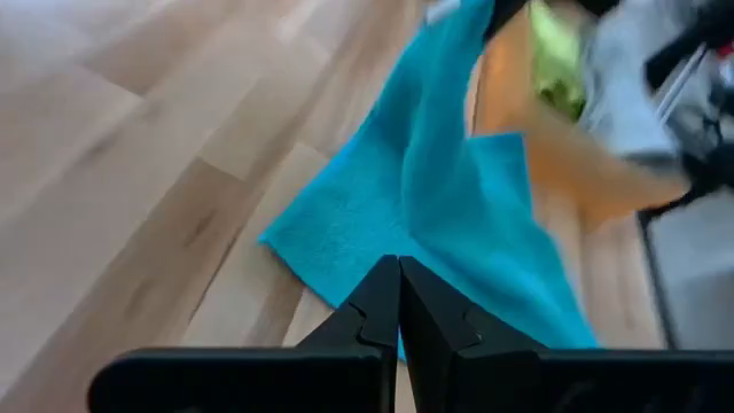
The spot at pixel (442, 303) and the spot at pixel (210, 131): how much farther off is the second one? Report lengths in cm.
15.5cm.

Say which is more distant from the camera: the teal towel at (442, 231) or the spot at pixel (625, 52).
The spot at pixel (625, 52).

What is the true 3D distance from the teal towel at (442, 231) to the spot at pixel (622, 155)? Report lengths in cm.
21.8cm.

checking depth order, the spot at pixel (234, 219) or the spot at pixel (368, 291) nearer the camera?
The spot at pixel (368, 291).

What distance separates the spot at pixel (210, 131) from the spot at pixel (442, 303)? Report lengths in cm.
20.4cm.

